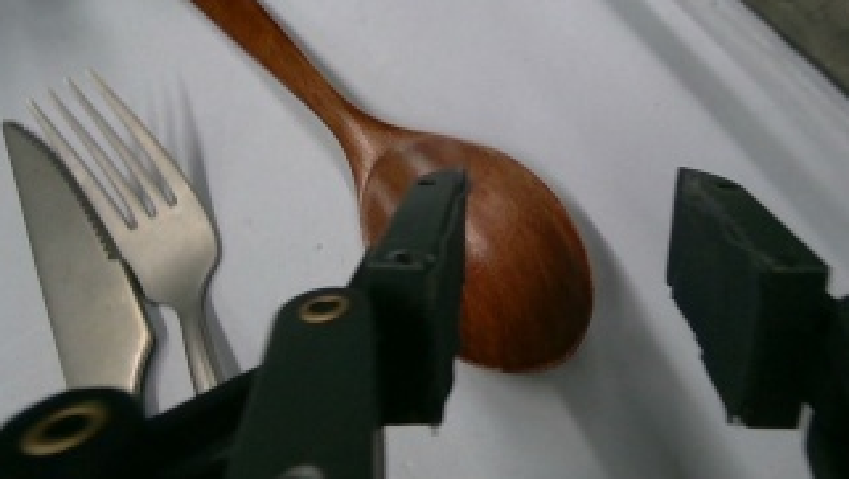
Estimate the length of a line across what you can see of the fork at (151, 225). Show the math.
Actual size ≈ 2.3 cm
Opposite edges: (119, 245), (196, 199)
Size in pixels = √((196 - 119)² + (245 - 199)²) = 90 px
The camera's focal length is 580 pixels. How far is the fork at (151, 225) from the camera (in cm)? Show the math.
Distance = focal length × actual size / size in pixels = 580 × 2.3 / 90 = 14.8 cm
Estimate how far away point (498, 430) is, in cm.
11.9
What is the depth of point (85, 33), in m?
0.192
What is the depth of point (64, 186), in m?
0.160
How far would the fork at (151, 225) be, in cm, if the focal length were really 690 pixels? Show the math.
Distance = focal length × actual size / size in pixels = 690 × 2.3 / 90 = 17.6 cm
